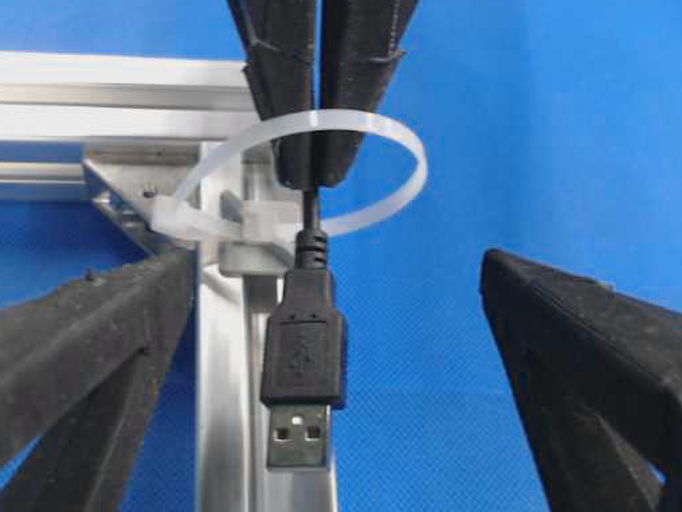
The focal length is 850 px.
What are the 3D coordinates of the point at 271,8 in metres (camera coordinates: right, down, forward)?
(-0.013, -0.048, 0.163)

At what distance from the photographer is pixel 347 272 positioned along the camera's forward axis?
245mm

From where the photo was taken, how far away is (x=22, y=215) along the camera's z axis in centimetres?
23.7

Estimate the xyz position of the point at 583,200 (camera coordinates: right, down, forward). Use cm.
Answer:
(7.7, -1.7, 27.2)

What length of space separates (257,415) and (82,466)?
3.09 inches

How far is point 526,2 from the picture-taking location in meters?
0.316

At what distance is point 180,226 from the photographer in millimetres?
197

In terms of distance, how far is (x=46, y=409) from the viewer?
0.095m

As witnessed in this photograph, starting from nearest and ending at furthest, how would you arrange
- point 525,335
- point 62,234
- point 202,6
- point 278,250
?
point 525,335
point 278,250
point 62,234
point 202,6

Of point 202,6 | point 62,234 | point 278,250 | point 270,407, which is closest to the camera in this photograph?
point 270,407

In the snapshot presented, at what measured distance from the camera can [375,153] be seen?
0.881ft

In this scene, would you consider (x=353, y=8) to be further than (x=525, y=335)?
Yes

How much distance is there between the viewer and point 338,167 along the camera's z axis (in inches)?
7.20

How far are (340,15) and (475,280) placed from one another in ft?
0.347

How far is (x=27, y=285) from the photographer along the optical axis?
0.227 m

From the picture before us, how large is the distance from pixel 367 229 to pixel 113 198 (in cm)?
7.4

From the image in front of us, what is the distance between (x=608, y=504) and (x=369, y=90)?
96mm

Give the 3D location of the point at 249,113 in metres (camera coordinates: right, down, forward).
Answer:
(-0.025, -0.039, 0.230)

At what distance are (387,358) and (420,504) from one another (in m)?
0.040

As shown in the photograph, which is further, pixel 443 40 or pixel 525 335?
pixel 443 40

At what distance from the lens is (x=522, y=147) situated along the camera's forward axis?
280 mm

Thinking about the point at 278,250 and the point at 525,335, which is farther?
the point at 278,250

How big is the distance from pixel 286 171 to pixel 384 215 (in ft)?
0.095
